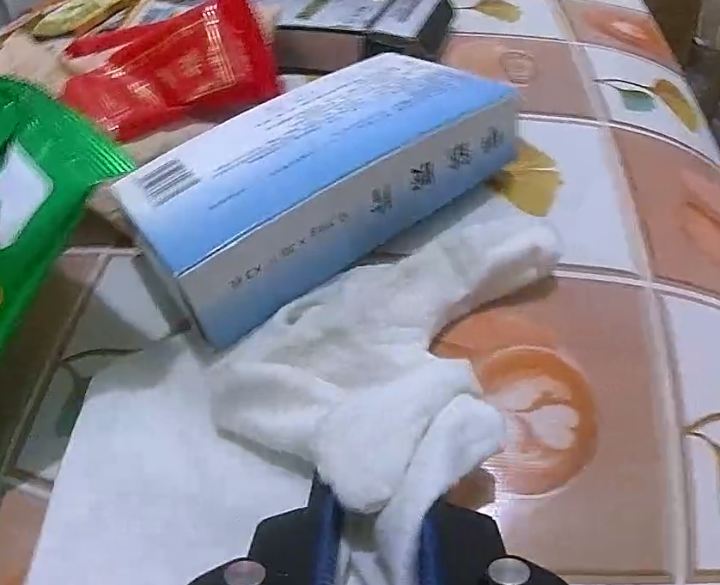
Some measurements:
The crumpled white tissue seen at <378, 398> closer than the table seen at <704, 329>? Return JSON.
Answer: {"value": true}
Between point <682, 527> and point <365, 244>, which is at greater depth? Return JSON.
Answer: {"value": "point <365, 244>"}
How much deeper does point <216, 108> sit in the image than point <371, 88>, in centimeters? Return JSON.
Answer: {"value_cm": 3.1}
